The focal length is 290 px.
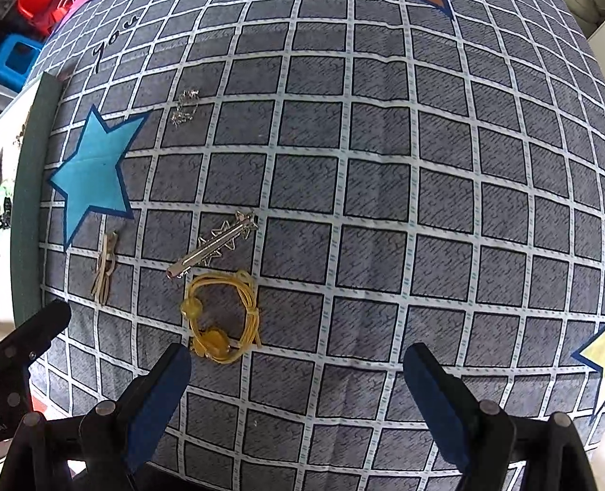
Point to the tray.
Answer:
(30,191)

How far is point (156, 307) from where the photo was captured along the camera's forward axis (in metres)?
0.175

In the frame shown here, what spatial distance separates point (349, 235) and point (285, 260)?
3.9cm

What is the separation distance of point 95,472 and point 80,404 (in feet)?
0.737

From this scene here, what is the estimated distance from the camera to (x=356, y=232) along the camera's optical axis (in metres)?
0.162

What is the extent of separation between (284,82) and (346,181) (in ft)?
0.270

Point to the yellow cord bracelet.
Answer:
(222, 318)

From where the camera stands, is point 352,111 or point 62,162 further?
point 62,162

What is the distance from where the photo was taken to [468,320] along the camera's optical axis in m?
0.148

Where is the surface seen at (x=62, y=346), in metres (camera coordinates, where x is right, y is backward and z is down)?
(-0.217, -0.187, 0.086)

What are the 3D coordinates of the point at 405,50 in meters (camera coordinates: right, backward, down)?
(0.073, -0.165, -0.140)

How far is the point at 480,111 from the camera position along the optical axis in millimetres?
157

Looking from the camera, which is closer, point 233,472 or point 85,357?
point 233,472

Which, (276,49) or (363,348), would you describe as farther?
(276,49)

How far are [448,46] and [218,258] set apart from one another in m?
0.227

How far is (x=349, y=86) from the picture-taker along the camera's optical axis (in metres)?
0.168

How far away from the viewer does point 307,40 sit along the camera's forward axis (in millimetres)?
175

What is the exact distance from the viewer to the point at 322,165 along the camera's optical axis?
0.546 feet

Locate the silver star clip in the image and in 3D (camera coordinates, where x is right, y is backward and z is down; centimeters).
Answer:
[215, 246], at (-5.0, -16.5, 0.0)

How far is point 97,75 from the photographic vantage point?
206mm
